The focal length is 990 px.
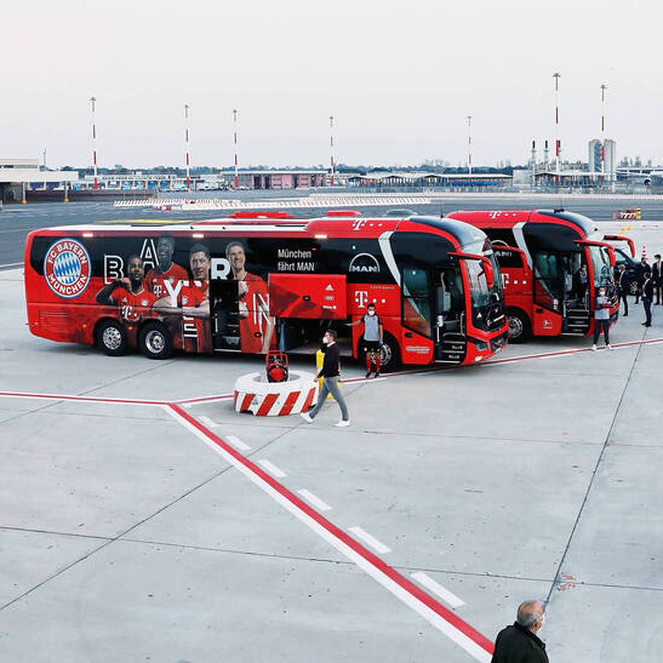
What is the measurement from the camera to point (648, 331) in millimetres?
26422

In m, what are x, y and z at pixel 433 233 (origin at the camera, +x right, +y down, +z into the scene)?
(2.19, -2.10, 21.22)

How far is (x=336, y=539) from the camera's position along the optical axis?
1141 centimetres

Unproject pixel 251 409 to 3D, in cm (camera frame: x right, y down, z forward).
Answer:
(-144, 140, 1770)

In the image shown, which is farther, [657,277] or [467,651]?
[657,277]

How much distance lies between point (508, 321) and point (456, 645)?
50.7 feet

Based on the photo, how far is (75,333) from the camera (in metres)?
24.7

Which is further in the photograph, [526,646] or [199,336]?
[199,336]

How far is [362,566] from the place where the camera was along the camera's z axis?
34.9 feet

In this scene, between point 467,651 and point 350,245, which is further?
point 350,245

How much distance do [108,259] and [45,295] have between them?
6.88 feet

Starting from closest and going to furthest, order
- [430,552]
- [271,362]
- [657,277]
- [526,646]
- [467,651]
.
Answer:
[526,646] < [467,651] < [430,552] < [271,362] < [657,277]

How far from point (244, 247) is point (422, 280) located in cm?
436

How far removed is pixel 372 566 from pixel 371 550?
0.44m

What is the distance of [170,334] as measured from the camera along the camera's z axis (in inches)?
923

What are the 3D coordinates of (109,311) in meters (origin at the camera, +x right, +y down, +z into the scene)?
(-5.42, -0.48, 24.19)

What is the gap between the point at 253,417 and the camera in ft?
57.5

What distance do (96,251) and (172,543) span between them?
1422cm

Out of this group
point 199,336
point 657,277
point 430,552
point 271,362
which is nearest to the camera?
point 430,552

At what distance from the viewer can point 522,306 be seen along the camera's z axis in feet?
82.3

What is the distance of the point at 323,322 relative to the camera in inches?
907

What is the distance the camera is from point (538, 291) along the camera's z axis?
24891 mm

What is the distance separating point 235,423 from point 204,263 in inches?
271
